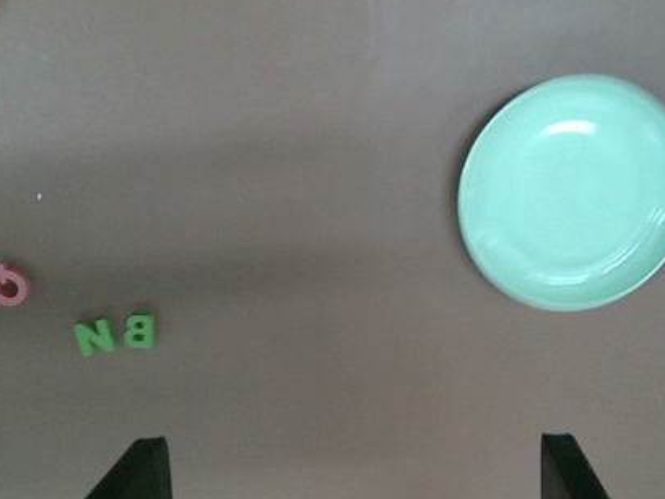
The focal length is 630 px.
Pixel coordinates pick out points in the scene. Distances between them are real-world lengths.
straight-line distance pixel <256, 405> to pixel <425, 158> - 27.8 cm
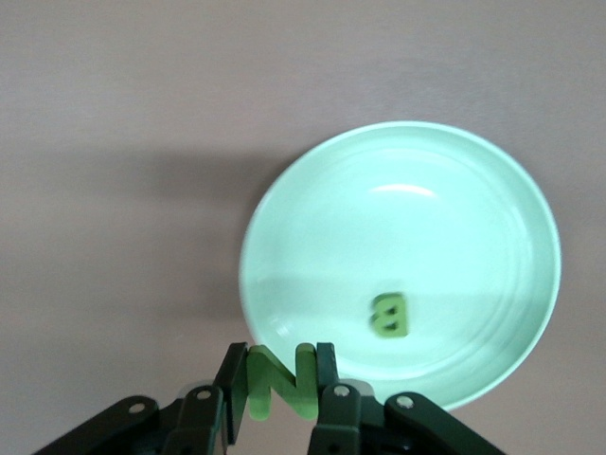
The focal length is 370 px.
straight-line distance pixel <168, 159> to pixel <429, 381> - 23.5 cm
